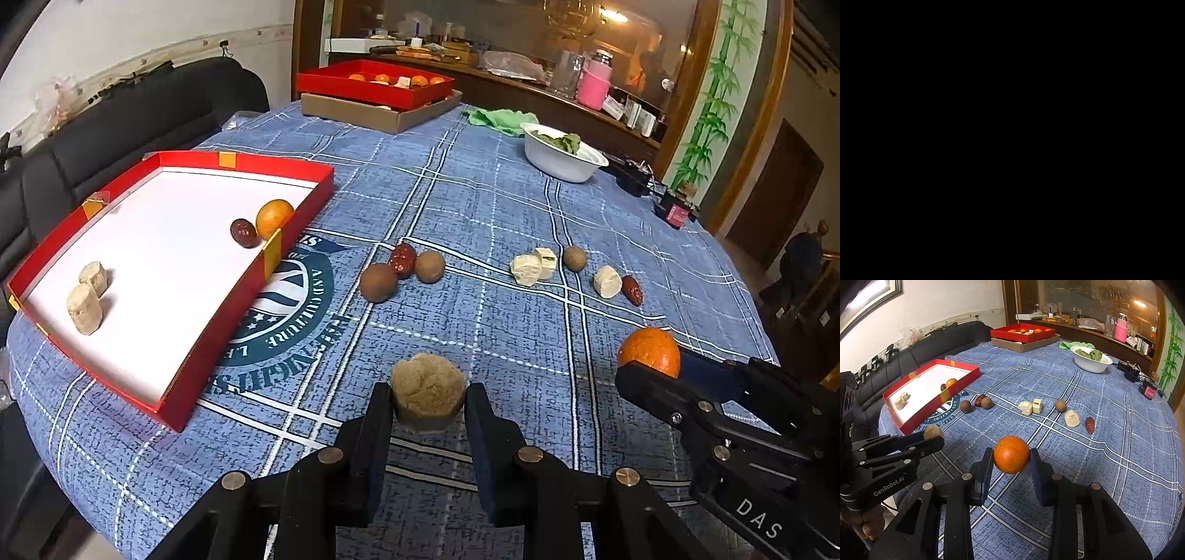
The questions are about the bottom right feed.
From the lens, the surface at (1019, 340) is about 18.6 inches away.
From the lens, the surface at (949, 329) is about 40.4 inches away.
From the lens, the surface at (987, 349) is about 21.2 inches away.
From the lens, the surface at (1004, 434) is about 8.4 inches away.
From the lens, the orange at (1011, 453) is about 4.1 inches away.
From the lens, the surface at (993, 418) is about 9.3 inches away.
